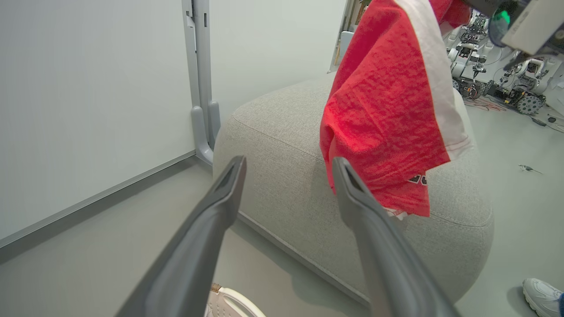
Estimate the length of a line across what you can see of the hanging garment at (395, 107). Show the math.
Actual size ≈ 13.8 cm
Edges: (325, 107), (457, 108)
Size in pixels = √((457 − 325)² + (108 − 107)²) = 132 px
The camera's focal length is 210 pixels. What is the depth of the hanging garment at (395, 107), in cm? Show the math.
Depth = focal length × actual size ÷ size in pixels = 210 × 13.8 ÷ 132 = 22.0 cm
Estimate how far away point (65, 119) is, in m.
0.454
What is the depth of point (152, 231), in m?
0.590
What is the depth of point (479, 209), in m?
0.315
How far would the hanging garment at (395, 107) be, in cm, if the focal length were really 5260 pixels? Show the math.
Depth = focal length × actual size ÷ size in pixels = 5260 × 13.8 ÷ 132 = 549.9 cm
